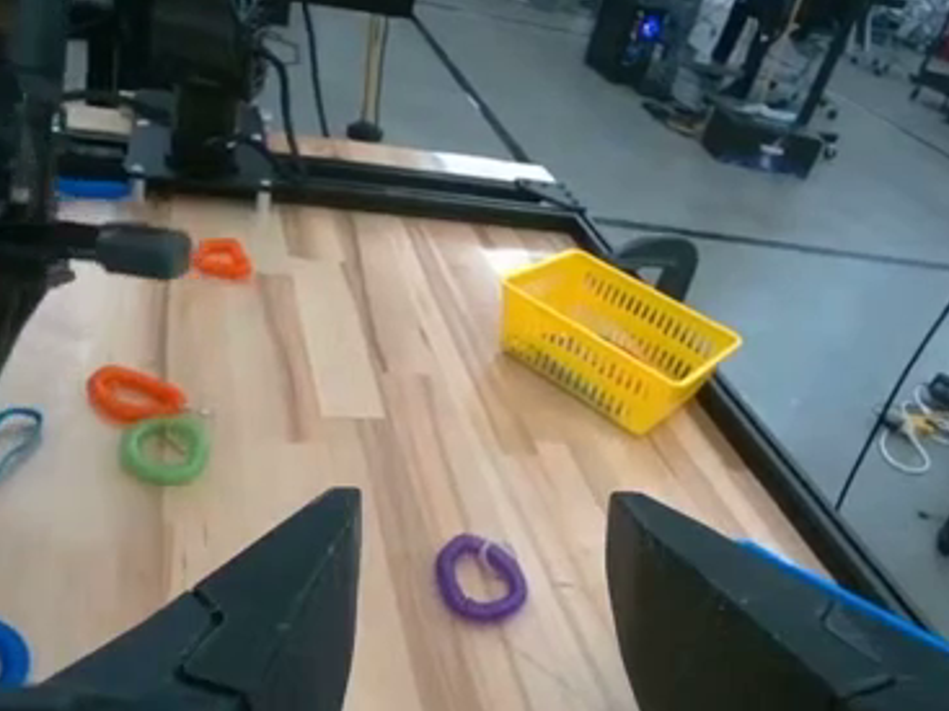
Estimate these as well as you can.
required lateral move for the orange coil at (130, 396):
Left
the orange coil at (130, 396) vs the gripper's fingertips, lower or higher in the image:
Higher
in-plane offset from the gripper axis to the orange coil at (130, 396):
Left 18.1 centimetres and down 12.8 centimetres
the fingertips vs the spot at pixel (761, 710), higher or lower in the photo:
Higher
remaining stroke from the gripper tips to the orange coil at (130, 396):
36.1 centimetres
